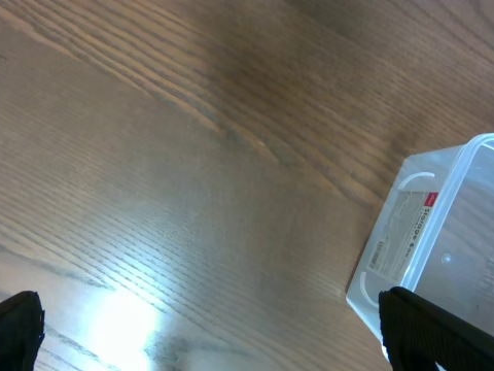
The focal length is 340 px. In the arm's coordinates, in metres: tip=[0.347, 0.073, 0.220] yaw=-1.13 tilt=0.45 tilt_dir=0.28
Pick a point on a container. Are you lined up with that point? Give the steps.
Container: pixel (457, 247)
Spot straight below the gripper: (202, 218)
Offset right in the picture ≈ 0.263 m
Offset up in the picture ≈ -0.030 m
Picture right, in the arm's axes = (cos(yaw), sin(yaw)) = (cos(-1.13), sin(-1.13)) = (0.427, -0.904)
Picture up, in the arm's axes = (-sin(yaw), cos(yaw)) = (0.904, 0.427)
Move = offset right * picture right + offset up * picture up = 0.263 * (0.427, -0.904) + (-0.030) * (0.904, 0.427) = (0.085, -0.251) m
Target = tip + move = (0.347, 0.073) + (0.085, -0.251) = (0.432, -0.178) m
Length of the move = sqrt(0.085^2 + (-0.251)^2) = 0.265 m
Lined up (within 0.02 m)? 0.265 >= 0.02, so no
